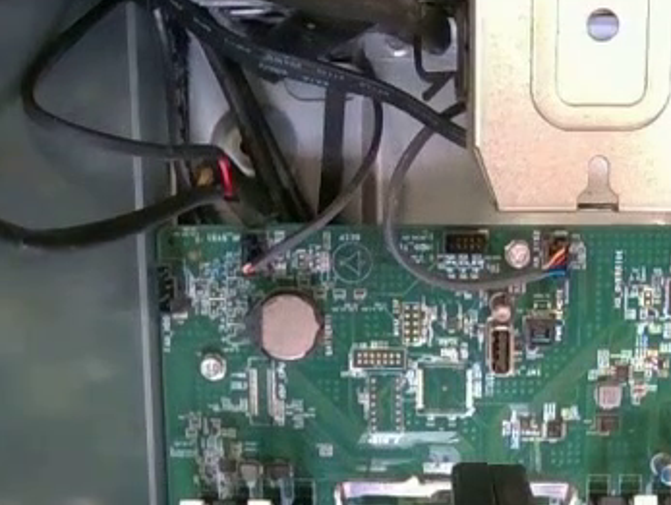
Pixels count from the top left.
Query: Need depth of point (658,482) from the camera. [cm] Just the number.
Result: 22.7
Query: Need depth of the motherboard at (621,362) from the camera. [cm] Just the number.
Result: 22.5
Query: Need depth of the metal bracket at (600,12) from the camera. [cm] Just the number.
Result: 13.9
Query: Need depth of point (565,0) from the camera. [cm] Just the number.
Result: 14.0
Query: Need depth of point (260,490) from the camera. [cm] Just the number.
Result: 24.4
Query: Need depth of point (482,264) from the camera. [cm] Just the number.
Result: 22.8
